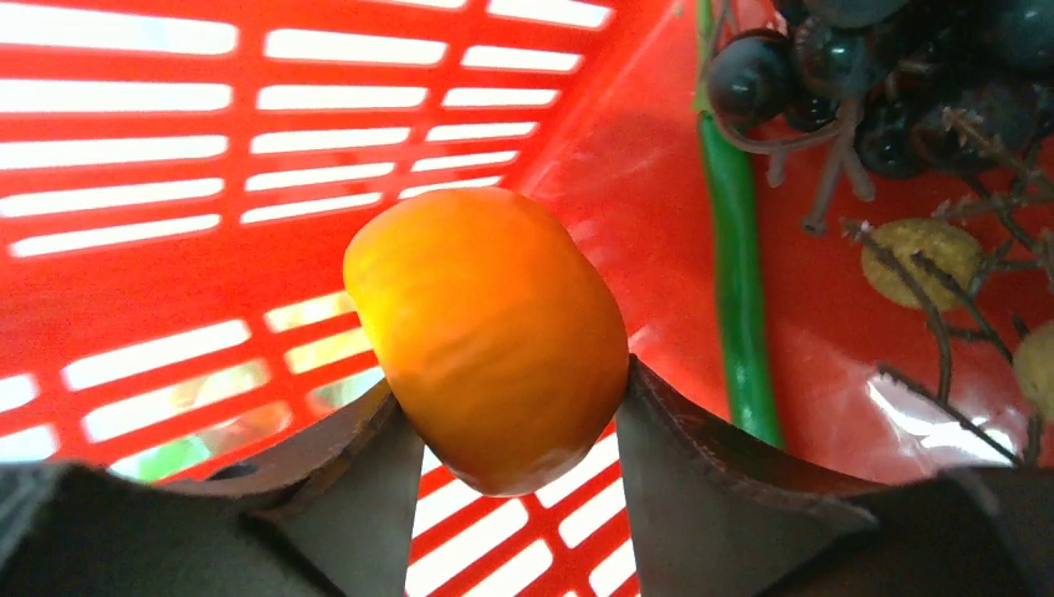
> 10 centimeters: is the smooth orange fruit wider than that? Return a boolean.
false
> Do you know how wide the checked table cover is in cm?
I don't see a checked table cover.
